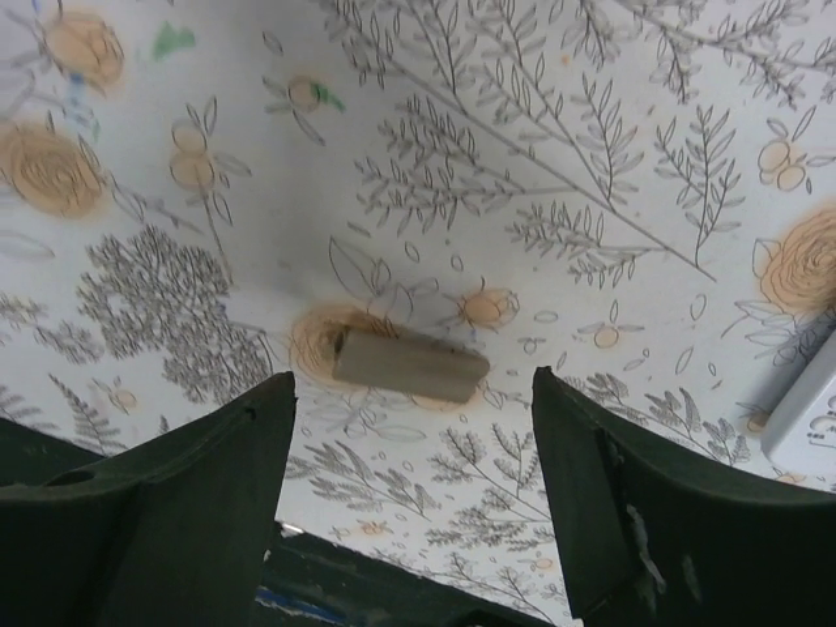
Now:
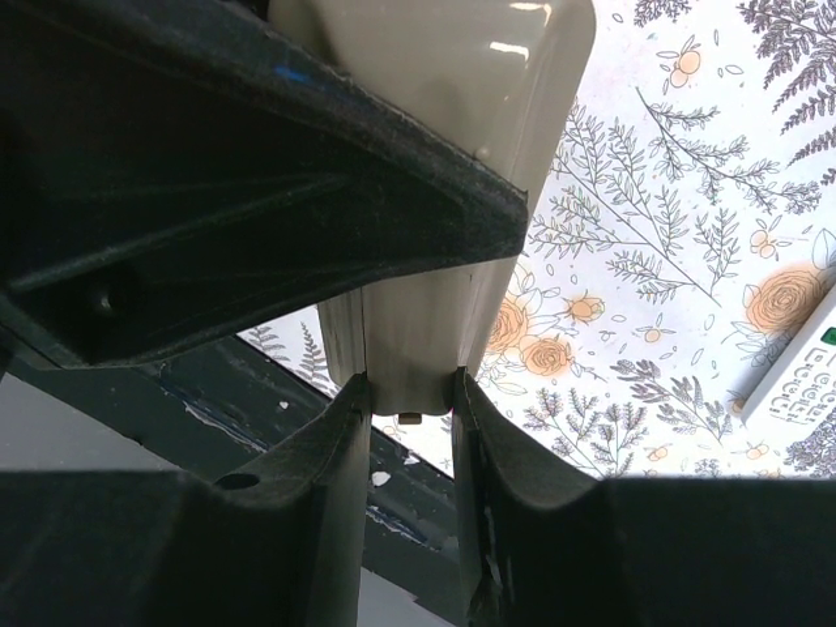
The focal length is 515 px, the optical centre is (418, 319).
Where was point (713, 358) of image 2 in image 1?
[711, 360]
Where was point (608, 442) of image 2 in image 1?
hidden
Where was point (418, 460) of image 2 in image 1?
[301, 531]
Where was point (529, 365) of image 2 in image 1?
[418, 399]
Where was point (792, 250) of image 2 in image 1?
[832, 171]
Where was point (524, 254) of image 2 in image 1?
[360, 231]
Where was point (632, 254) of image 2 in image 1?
[550, 209]
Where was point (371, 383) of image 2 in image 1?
moved
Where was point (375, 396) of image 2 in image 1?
moved
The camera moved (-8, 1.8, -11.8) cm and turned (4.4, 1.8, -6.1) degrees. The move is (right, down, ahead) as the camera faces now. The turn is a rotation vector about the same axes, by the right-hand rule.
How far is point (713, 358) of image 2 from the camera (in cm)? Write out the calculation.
Match in image 1: (711, 360)
Lens distortion: small
With the camera's turn undone = (711, 360) rotated by (-4.4, -1.8, 6.1) degrees = (685, 429)
Shift in y = 429 - 358 = 71 px
Pixels from centre = 429 - 319 = 110 px
Depth = (focal length * move down - pixels from centre * move ahead) / shift = (515 * 1.8 - 110 * (-11.8)) / 71 = (927 - (-1298)) / 71 = 2225 / 71 = 31.3 cm
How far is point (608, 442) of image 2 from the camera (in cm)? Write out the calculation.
Match in image 1: hidden, so can't triangulate
Depth ~ 35.1 cm
